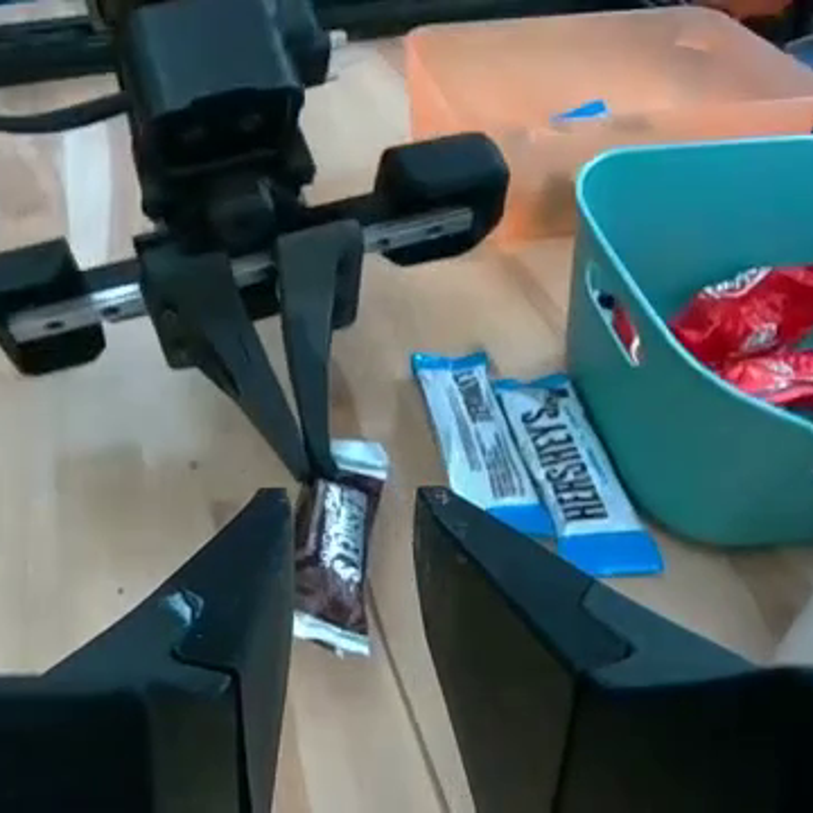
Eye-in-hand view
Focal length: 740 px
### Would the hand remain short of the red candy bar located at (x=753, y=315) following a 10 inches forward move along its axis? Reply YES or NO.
NO.

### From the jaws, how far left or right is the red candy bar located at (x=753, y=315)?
Right: 176 millimetres.

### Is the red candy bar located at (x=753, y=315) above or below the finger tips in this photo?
Above.

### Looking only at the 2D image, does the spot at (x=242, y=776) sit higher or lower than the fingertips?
Lower.

